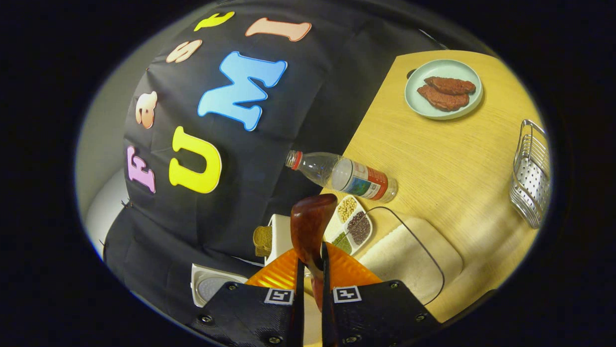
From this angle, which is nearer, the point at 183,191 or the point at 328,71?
the point at 328,71

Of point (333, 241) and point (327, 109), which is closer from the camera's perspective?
point (333, 241)

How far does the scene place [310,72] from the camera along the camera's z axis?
53.4 centimetres

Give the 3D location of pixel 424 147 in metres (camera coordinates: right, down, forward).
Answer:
(0.234, -0.062, 0.253)

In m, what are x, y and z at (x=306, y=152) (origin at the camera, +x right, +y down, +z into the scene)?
(-0.008, -0.107, 0.707)

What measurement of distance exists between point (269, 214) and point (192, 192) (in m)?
0.479

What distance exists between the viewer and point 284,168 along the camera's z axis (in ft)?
2.414

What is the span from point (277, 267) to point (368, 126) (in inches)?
20.36

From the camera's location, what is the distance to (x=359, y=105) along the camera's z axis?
0.609 meters

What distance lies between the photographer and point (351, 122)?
2.129ft

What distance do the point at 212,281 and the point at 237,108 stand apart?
0.786 m

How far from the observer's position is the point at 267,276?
8.4 cm

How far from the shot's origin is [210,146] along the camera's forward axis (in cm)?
64.6

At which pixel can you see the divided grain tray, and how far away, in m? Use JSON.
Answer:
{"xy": [351, 225], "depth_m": 0.378}

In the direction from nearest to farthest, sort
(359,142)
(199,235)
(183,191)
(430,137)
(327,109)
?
(430,137) → (359,142) → (327,109) → (183,191) → (199,235)

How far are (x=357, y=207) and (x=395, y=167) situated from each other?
14.7 cm

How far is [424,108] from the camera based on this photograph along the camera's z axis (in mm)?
249

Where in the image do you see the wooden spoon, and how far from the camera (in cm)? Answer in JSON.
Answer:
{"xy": [310, 229], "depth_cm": 9.5}

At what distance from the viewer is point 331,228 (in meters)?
0.468
